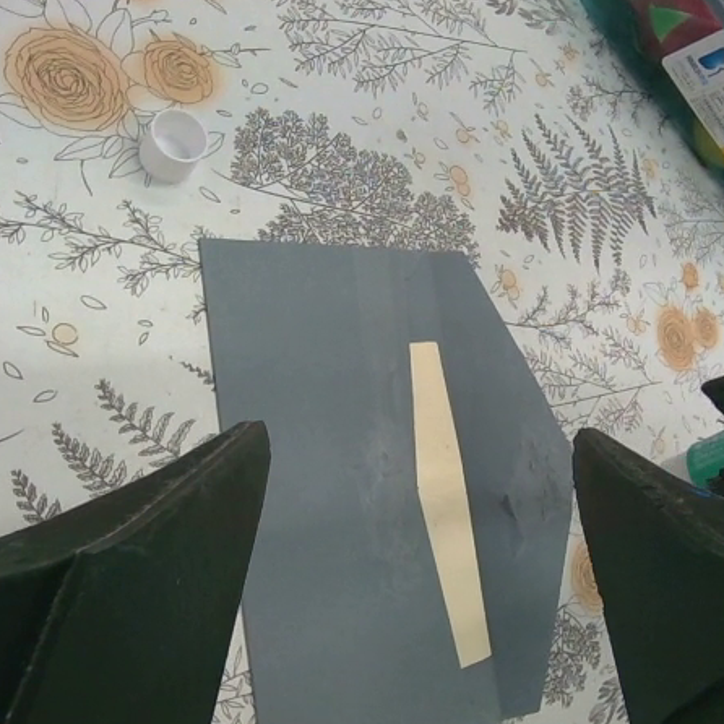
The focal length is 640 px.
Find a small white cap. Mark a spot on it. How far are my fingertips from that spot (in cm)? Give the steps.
Where the fingertips would meet: at (418, 441), depth: about 14.9 cm
Small white cap: at (174, 140), depth: about 22.7 cm
Forward = object depth - fingertip depth = 22.7 - 14.9 = 7.8 cm
Right of the fingertips: about -8.8 cm
Down from the fingertips: about -9.8 cm
Total distance = sqrt(forward^2 + right^2 + down^2) = sqrt(7.8^2 + (-8.8)^2 + (-9.8)^2) = 15.3 cm
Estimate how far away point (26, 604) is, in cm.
6.1
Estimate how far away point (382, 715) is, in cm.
25.3
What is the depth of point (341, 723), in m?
0.242
